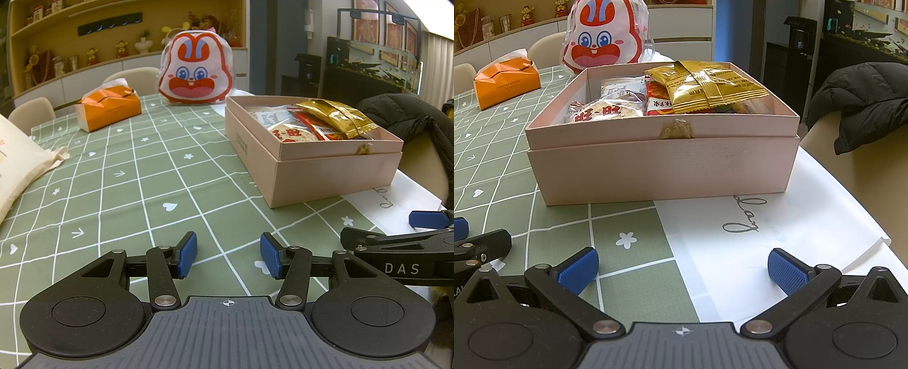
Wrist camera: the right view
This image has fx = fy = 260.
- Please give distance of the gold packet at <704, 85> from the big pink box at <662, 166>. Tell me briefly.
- Estimated: 79 mm.
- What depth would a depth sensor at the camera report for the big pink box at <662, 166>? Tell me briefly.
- Looks like 180 mm.
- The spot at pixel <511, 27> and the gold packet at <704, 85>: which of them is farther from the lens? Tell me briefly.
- The spot at pixel <511, 27>, it's more distant.
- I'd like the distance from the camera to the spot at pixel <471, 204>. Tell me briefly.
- 190 mm from the camera.
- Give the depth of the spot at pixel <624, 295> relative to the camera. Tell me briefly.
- 133 mm from the camera.
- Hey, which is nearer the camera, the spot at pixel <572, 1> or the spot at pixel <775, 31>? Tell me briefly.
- The spot at pixel <572, 1> is closer.
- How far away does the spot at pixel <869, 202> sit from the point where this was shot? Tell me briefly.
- 443 mm or so.
